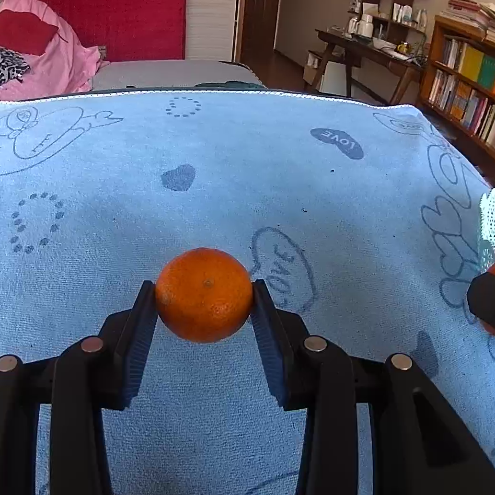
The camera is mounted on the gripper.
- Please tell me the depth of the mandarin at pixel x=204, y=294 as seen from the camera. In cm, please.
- 10.4 centimetres from the camera.
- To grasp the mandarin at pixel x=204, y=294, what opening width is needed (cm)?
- Around 3.7 centimetres across.
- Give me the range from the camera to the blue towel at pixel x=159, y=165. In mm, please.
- Maybe 275 millimetres.
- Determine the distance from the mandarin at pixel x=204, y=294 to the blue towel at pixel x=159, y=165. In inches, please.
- I'd say 7.5 inches.
